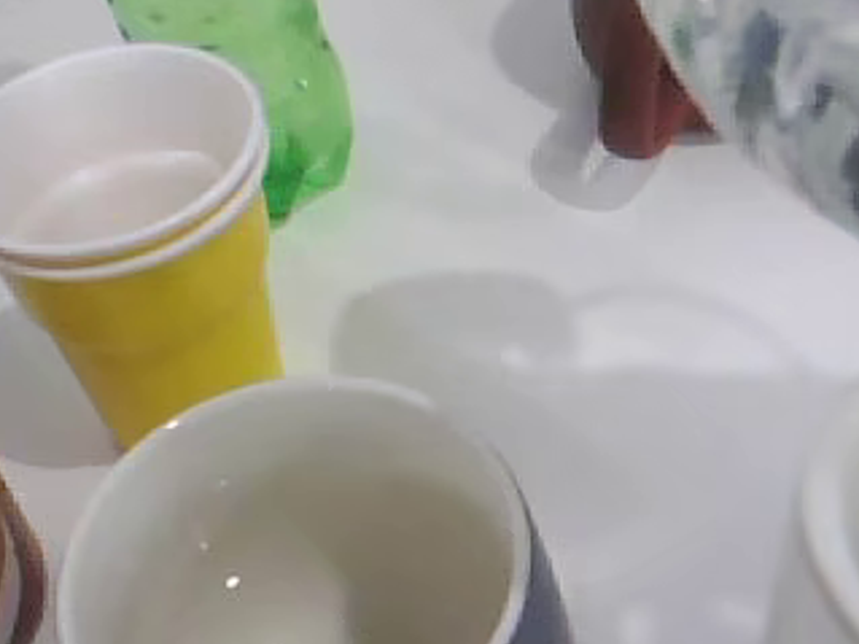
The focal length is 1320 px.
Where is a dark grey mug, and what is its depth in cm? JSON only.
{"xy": [308, 551], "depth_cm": 25.7}
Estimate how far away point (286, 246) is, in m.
0.381
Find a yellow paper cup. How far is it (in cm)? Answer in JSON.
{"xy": [106, 179], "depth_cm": 31.7}
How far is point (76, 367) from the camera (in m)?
0.313
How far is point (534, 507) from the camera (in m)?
0.310
